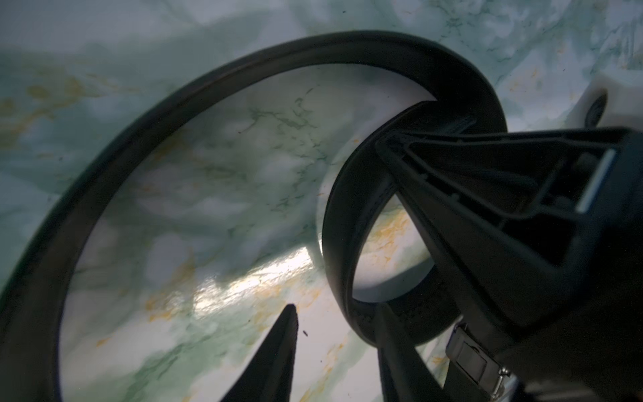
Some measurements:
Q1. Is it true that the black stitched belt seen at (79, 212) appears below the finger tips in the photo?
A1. No.

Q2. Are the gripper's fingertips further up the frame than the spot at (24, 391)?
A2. Yes.

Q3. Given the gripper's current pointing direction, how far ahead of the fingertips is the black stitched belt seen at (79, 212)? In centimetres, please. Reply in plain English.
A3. Projected onto the approach axis, the distance from the fingertips to the black stitched belt seen at (79, 212) comes to 0.9 cm.

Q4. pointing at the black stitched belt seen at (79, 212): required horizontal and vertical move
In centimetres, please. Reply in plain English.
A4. To aim the arm at the black stitched belt seen at (79, 212), jog it 9.4 cm left and 4.3 cm up.

